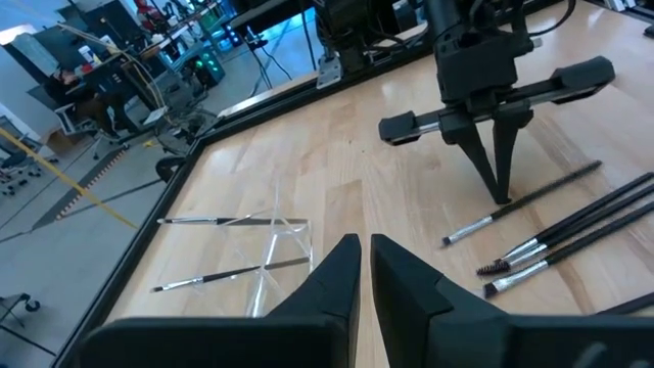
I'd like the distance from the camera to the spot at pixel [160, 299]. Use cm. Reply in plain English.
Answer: The spot at pixel [160, 299] is at a depth of 40.4 cm.
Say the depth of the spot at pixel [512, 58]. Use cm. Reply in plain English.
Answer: From where the picture was taken, the spot at pixel [512, 58] is about 25.3 cm away.
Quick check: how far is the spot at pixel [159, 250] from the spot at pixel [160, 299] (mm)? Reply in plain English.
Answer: The Euclidean distance from the spot at pixel [159, 250] to the spot at pixel [160, 299] measures 104 mm.
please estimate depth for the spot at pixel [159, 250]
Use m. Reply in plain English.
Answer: The estimated depth of the spot at pixel [159, 250] from the camera is 0.488 m.
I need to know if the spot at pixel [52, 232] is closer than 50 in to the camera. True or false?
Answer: False.
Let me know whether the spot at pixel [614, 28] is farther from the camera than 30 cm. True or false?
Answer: True.
